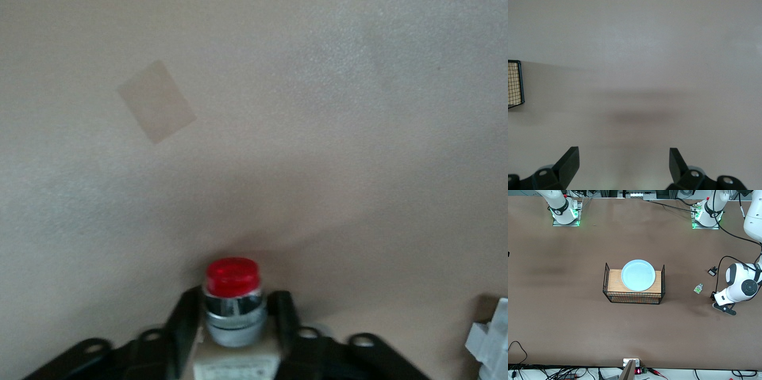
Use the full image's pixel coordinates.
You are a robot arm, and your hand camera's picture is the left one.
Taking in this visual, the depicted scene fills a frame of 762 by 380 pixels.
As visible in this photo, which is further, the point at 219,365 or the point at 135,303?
the point at 135,303

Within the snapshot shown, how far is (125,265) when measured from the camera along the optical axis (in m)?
0.15

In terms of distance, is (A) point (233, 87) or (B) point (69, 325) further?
(B) point (69, 325)

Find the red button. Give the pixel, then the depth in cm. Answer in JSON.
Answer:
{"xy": [232, 277], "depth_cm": 12.9}

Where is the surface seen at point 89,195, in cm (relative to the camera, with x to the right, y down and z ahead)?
(-7.7, 0.1, 14.2)

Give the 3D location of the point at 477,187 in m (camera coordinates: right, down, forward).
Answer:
(0.101, -0.003, 0.139)

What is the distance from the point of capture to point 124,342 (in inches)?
6.21

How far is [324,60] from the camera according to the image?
0.423 ft

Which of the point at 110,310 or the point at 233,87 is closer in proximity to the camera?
the point at 233,87

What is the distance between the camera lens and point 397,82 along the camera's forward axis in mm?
130

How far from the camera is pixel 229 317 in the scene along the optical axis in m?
0.13

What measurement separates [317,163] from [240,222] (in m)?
0.04

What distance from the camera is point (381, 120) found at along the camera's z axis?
0.13m

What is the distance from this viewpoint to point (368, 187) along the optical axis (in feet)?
0.46

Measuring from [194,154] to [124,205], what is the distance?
0.137 feet

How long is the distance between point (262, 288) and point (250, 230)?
0.099 feet

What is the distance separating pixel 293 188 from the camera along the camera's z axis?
14.0 centimetres

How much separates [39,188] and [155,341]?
0.09 m
